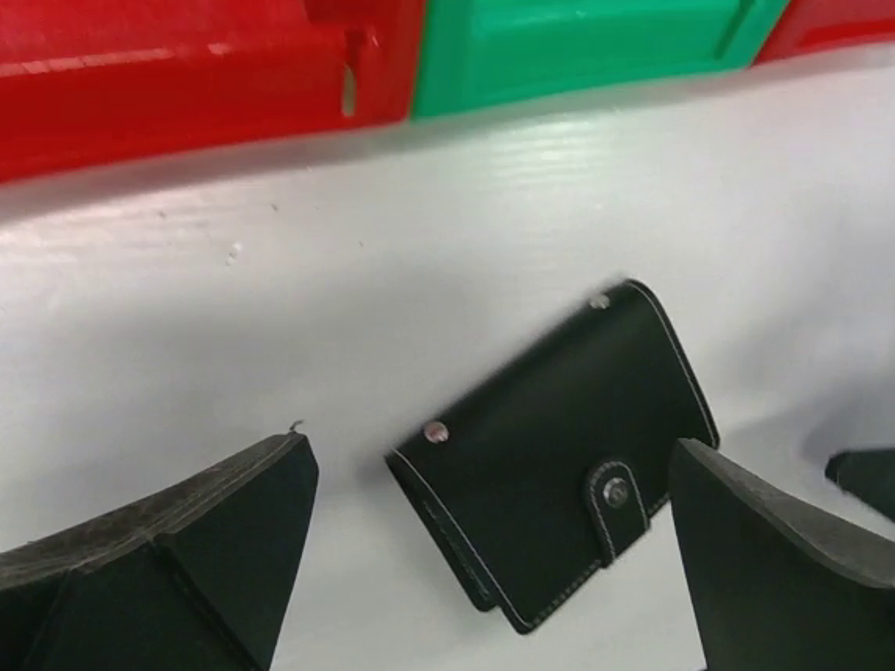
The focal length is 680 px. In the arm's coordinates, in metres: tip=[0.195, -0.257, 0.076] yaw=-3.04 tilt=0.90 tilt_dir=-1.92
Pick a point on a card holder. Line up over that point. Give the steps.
Card holder: at (531, 471)
Spot straight below the gripper: (390, 406)
Error right in the picture ≈ 0.041 m
Error up in the picture ≈ -0.021 m
Picture right, in the arm's axes = (cos(yaw), sin(yaw)) = (cos(-3.04), sin(-3.04)) = (-0.995, -0.101)
Picture up, in the arm's axes = (-sin(yaw), cos(yaw)) = (0.101, -0.995)
Move = error right × picture right + error up × picture up = 0.041 × (-0.995, -0.101) + (-0.021) × (0.101, -0.995) = (-0.043, 0.017) m
Target = tip + move = (0.195, -0.257) + (-0.043, 0.017) = (0.152, -0.240) m
Length of the move = √((-0.043)² + 0.017²) = 0.046 m
Lined up to begin with (within 0.02 m)? 0.046 ≥ 0.02, so no
